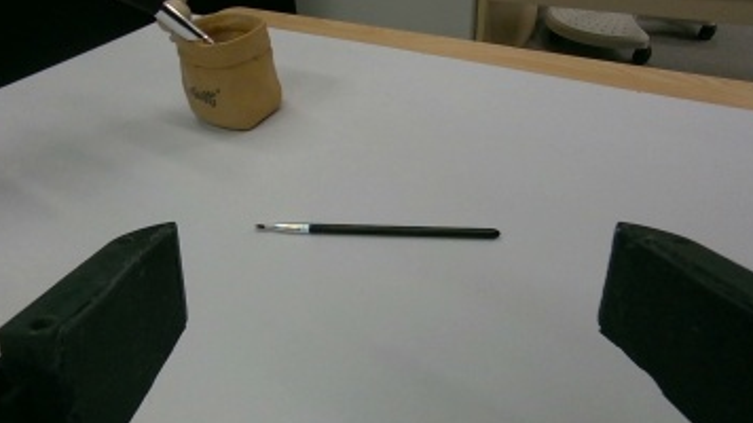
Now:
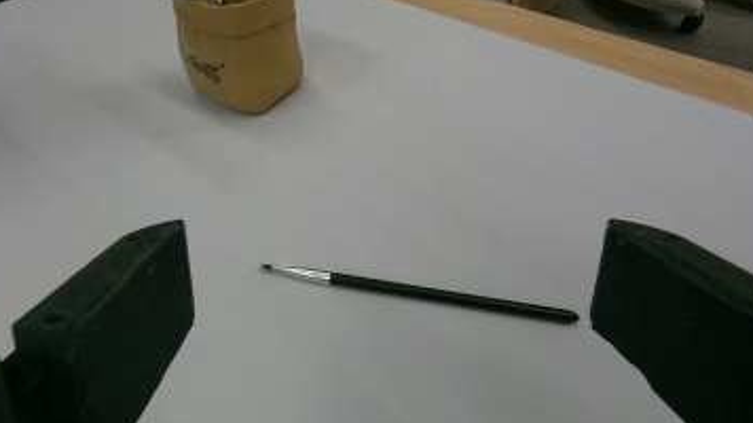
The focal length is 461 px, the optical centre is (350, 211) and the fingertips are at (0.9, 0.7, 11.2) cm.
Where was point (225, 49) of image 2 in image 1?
[219, 78]
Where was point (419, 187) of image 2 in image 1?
[380, 164]
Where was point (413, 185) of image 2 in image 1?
[375, 163]
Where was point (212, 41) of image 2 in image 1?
[208, 72]
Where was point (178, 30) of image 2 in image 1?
[182, 68]
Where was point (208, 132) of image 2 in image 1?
[208, 146]
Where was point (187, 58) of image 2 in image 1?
[189, 90]
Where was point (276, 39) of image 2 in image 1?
[258, 67]
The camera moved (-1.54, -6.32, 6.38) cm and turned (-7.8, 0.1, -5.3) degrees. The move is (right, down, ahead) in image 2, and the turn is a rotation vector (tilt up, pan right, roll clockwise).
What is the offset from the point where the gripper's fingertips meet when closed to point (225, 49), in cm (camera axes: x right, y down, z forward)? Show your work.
Match in image 1: (219, 78)
Lens distortion: small
Corrected for the turn = (219, 78) rotated by (7.8, -0.1, 5.3) degrees = (228, -6)
Parallax in y = -6 - 49 = -55 px
Pixels from centre = -6 - 211 = -217 px
Depth = (focal length * move down - pixels from centre * move ahead) / parallax = (461 * (-6.32) - (-217) * 6.38) / (-55) = (-2913.52 - (-1384.46)) / (-55) = -1529.06 / (-55) = 27.8 cm
Right of the camera = (x - centre x) * depth / focal length = (225 - 350) * 27.8 / 461 = -7.5 cm
Down from the camera = (y - centre y) * depth / focal length = (49 - 211) * 27.8 / 461 = -9.8 cm
From the fingertips = (right, down, depth) - fingertips = (-7.5, -9.8, 27.8) - (0.9, 0.7, 11.2) = (-8.4, -10.5, 16.6) cm
Between the fingers? no
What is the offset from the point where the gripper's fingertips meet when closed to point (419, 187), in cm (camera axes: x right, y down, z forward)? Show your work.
Match in image 1: (380, 164)
Lens distortion: small
Corrected for the turn = (380, 164) rotated by (7.8, -0.1, 5.3) degrees = (387, 102)
Parallax in y = 102 - 187 = -85 px
Pixels from centre = 102 - 211 = -109 px
Depth = (focal length * move down - pixels from centre * move ahead) / parallax = (461 * (-6.32) - (-109) * 6.38) / (-85) = (-2913.52 - (-695.42)) / (-85) = -2218.1 / (-85) = 26.1 cm
Right of the camera = (x - centre x) * depth / focal length = (419 - 350) * 26.1 / 461 = 3.9 cm
Down from the camera = (y - centre y) * depth / focal length = (187 - 211) * 26.1 / 461 = -1.4 cm
From the fingertips = (right, down, depth) - fingertips = (3.9, -1.4, 26.1) - (0.9, 0.7, 11.2) = (3.0, -2.1, 14.9) cm
Between the fingers? no
